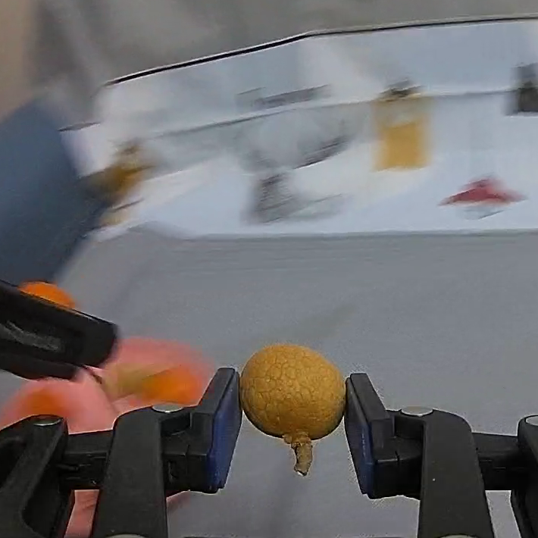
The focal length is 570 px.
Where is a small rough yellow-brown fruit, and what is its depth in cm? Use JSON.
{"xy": [294, 401], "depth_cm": 13.2}
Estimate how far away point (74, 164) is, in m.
0.707
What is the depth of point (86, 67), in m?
0.732
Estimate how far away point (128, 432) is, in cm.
8.8
